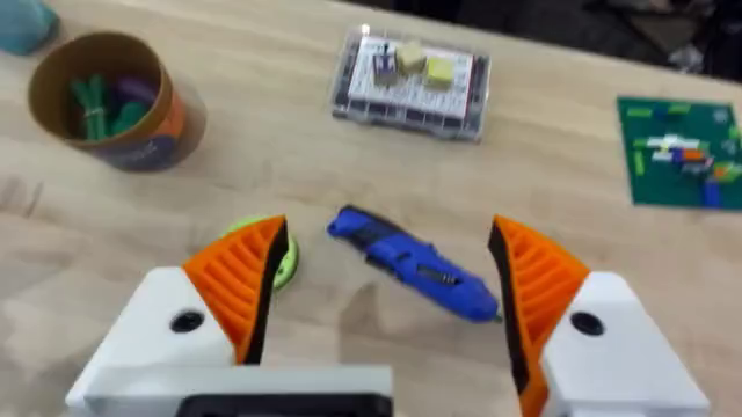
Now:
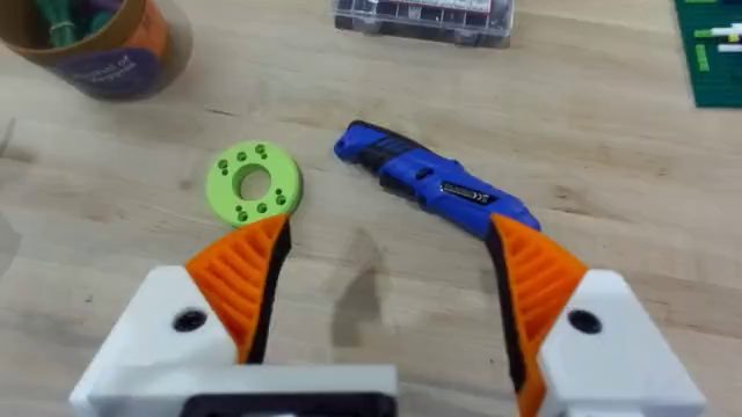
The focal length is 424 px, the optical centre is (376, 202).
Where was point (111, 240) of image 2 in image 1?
[121, 297]
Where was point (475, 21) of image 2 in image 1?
[452, 123]
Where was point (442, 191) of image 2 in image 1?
[417, 272]
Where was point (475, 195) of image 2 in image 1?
[445, 277]
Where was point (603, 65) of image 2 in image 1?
[558, 164]
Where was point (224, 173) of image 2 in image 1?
hidden
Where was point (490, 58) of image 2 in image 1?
[464, 153]
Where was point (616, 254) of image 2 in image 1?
hidden
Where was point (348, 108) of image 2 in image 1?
[340, 189]
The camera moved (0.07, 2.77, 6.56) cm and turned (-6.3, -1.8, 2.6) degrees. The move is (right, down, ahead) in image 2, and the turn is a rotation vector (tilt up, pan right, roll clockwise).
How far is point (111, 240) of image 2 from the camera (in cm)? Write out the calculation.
Match in image 1: (121, 297)
Lens distortion: small
Without the rotation = (121, 297) rotated by (6.3, 1.8, -2.6) degrees = (147, 258)
Shift in x = 147 - 111 = 36 px
Pixels from centre = 147 - 376 = -229 px
Depth = (focal length × move right - pixels from centre × move ahead) / shift = (424 × 0.07 - (-229) × 6.56) / 36 = (29.68 - (-1502.24)) / 36 = 1531.92 / 36 = 42.6 cm
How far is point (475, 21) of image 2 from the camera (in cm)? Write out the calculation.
Match in image 1: (452, 123)
Lens distortion: small
Without the rotation = (452, 123) rotated by (6.3, 1.8, -2.6) degrees = (463, 69)
Shift in y = 69 - 21 = 48 px
Pixels from centre = 69 - 202 = -133 px
Depth = (focal length × move down - pixels from centre × move ahead) / shift = (424 × 2.77 - (-133) × 6.56) / 48 = (1174.48 - (-872.48)) / 48 = 2046.96 / 48 = 42.6 cm
